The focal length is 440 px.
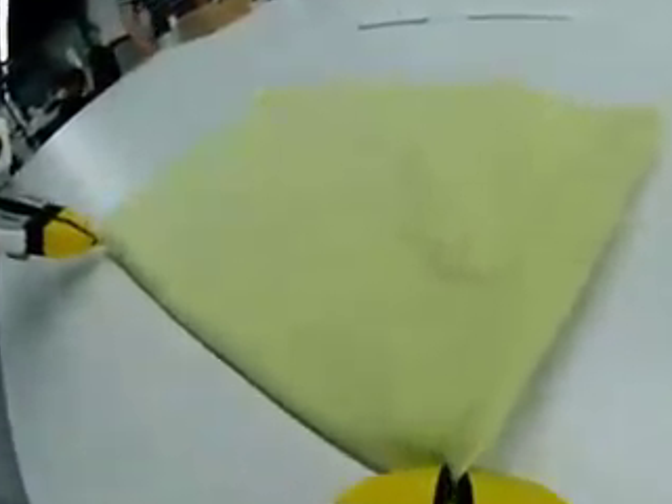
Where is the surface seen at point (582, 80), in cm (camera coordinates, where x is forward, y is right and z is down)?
(24.7, 15.8, -11.7)

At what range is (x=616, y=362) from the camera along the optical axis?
11.7 centimetres

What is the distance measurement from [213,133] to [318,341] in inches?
12.77

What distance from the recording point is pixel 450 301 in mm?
157

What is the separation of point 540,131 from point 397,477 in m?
0.184

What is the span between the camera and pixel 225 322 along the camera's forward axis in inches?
8.19

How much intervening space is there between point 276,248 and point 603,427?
174 mm

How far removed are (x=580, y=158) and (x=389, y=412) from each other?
142 millimetres

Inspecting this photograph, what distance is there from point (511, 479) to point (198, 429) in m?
0.134

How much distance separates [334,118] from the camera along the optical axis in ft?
1.061

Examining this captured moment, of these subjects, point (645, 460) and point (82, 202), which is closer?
point (645, 460)

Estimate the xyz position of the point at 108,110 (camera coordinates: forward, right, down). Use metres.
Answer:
(1.042, -0.629, -0.366)

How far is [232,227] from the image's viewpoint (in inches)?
10.66

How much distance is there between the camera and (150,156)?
49.1 cm

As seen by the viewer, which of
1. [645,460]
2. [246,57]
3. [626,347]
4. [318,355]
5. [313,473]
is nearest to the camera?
[645,460]

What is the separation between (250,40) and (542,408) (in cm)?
84.4

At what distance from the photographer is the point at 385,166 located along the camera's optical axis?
0.240 meters

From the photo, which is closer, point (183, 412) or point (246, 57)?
point (183, 412)

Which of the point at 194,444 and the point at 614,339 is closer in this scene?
the point at 614,339

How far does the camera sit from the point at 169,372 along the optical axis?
20.9 cm

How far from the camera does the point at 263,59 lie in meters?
0.612

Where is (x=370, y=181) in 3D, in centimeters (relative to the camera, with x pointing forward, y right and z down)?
(23.7, 1.8, -3.8)

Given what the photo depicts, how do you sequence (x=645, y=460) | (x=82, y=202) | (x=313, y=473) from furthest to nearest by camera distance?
(x=82, y=202)
(x=313, y=473)
(x=645, y=460)
